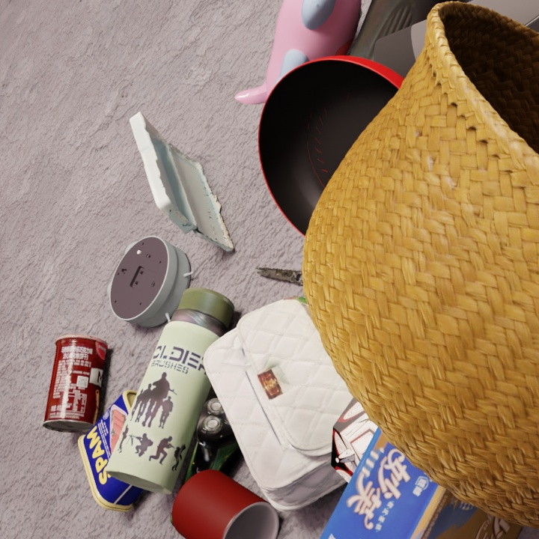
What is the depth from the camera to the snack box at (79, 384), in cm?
94.5
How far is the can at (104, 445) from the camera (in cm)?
83.8
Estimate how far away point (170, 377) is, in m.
0.742
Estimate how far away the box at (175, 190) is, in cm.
90.1
